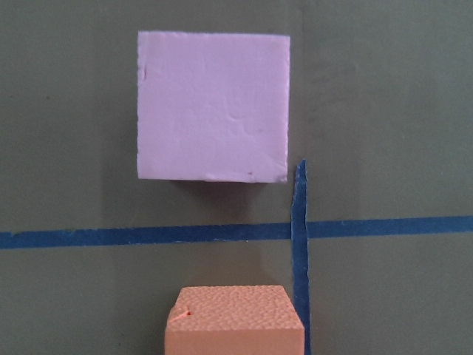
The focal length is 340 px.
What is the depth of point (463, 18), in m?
0.204
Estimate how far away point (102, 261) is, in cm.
19.9
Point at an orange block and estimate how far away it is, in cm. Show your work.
Pixel: (216, 319)
Opposite edges: (168, 320), (299, 320)
Size in the image = 299 − 168 = 131 px
True size ≈ 5.9 cm
Depth = focal length × true size ÷ size in the image = 340 × 5.9 ÷ 131 = 15.3 cm
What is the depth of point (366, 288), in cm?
20.4
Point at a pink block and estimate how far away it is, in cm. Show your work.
Pixel: (214, 90)
Opposite edges: (137, 105), (287, 109)
Size in the image = √((287 − 137)² + (109 − 105)²) = 150 px
True size ≈ 6.2 cm
Depth = focal length × true size ÷ size in the image = 340 × 6.2 ÷ 150 = 14.1 cm
